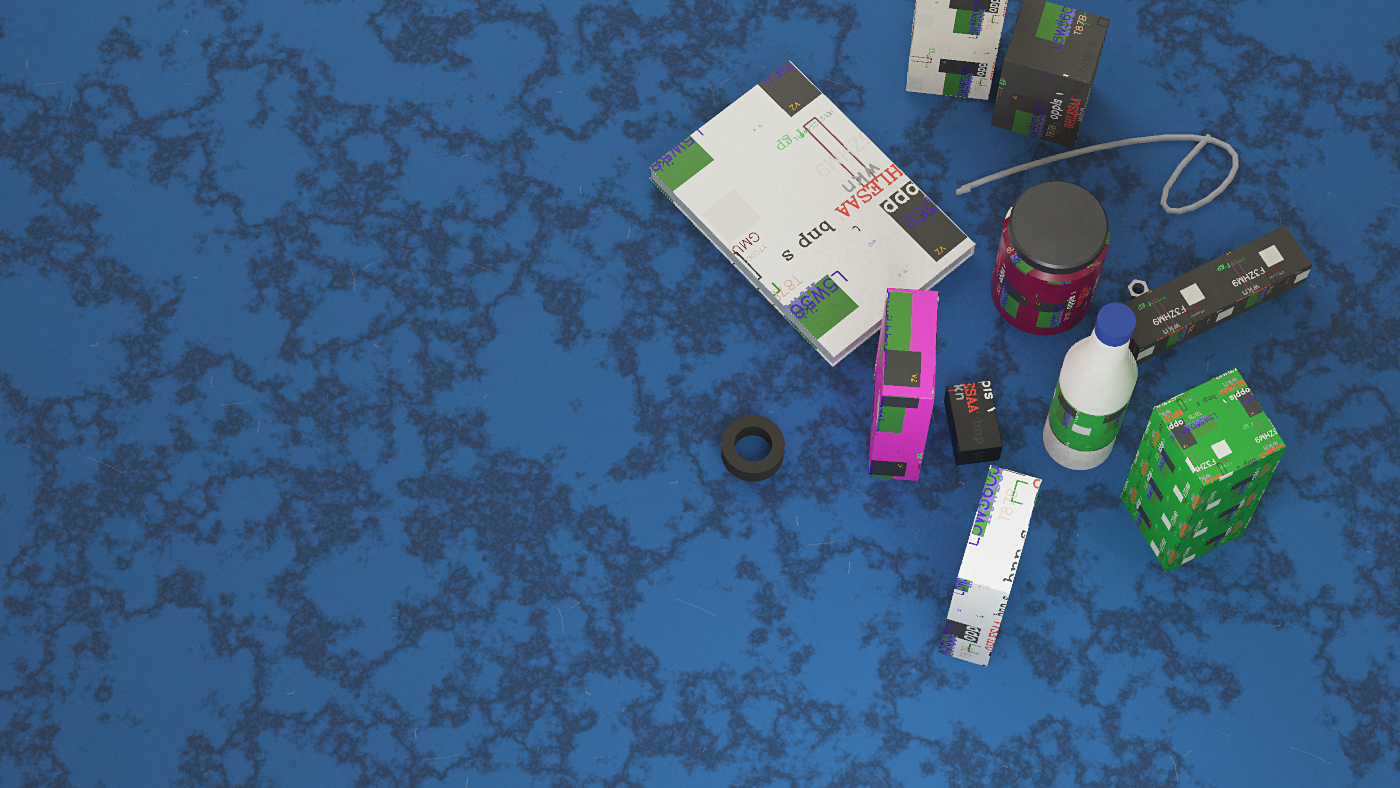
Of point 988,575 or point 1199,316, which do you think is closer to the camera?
point 988,575

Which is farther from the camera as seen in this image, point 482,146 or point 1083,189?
point 482,146

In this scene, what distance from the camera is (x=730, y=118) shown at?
8.399 ft

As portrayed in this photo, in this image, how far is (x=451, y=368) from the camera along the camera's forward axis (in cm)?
248.2

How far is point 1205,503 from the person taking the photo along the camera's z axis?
2283 millimetres

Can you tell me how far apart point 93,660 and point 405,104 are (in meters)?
0.570

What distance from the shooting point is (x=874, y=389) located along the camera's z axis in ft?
8.016

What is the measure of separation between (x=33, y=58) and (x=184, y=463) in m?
0.424

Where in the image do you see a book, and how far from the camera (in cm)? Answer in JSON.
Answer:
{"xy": [810, 211], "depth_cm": 252.3}

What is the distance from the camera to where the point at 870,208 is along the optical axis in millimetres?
2525

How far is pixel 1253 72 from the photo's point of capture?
2.607 metres

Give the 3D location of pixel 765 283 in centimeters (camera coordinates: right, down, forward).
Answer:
(5.6, -9.5, 249.5)

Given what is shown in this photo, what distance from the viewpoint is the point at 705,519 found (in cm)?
242.8

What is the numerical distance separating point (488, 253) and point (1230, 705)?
2.423 ft

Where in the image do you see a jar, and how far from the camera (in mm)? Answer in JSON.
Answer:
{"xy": [1050, 258], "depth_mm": 2385}

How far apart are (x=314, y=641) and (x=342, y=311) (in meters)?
0.300

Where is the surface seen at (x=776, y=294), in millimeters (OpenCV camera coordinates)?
(65, -85, 2490)

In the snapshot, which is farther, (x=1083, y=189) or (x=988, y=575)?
(x=1083, y=189)

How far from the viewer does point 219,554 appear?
241.1 cm
